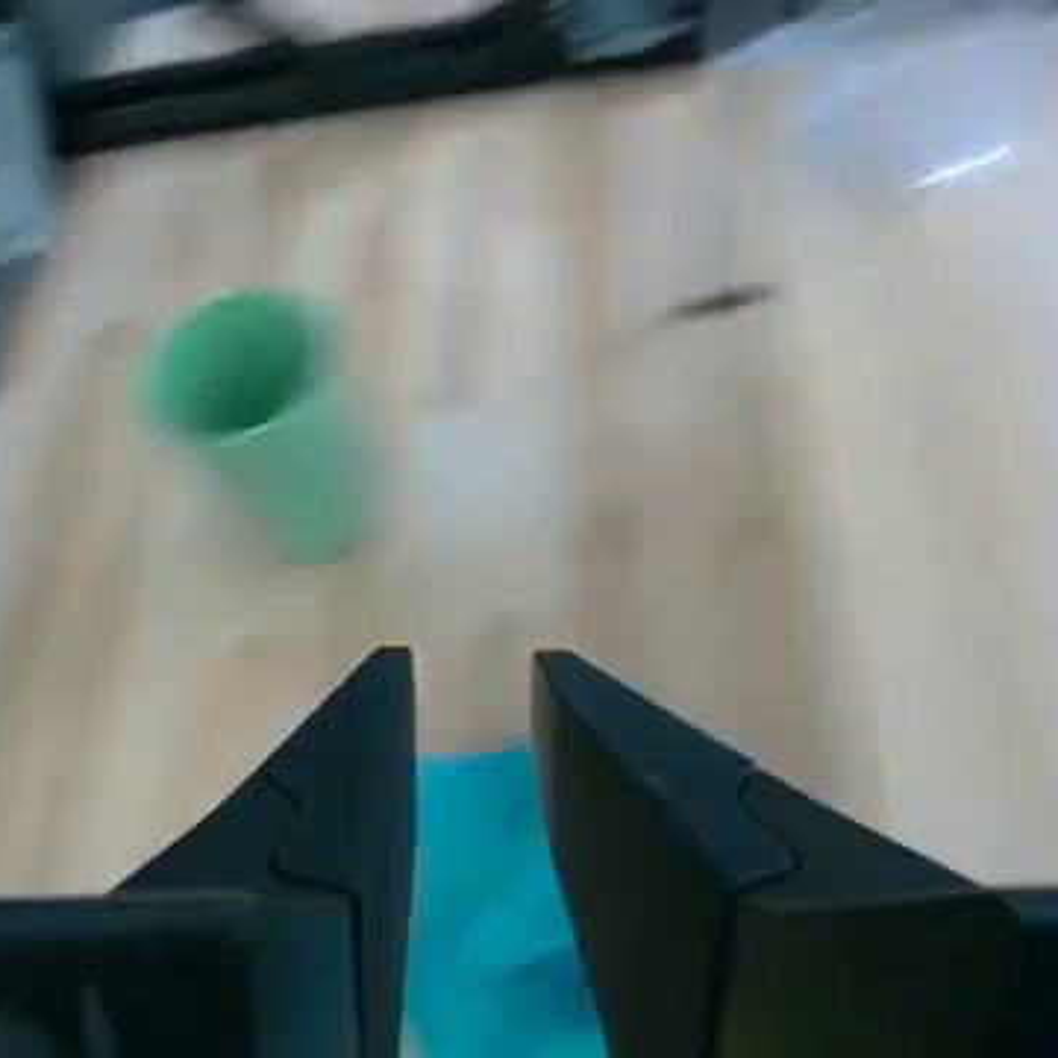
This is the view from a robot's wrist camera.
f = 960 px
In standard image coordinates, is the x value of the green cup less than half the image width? yes
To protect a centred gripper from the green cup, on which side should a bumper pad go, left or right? left
